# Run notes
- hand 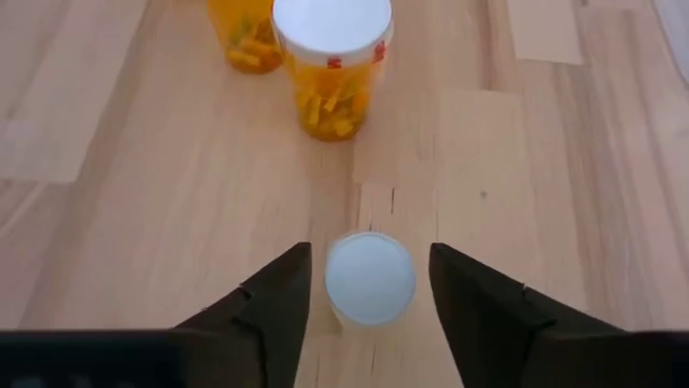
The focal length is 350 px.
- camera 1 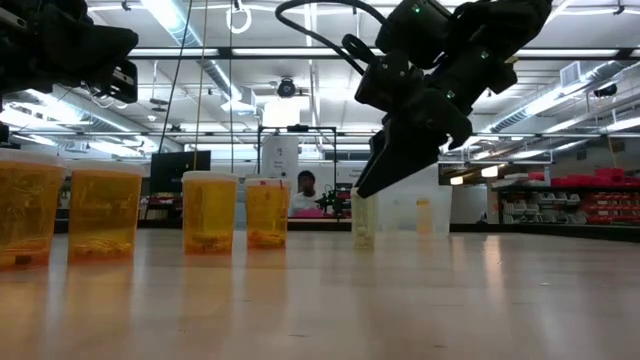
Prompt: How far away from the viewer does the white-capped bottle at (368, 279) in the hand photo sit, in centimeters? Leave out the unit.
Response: 9.9

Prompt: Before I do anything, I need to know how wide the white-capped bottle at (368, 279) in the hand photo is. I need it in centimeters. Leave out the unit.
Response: 2.6

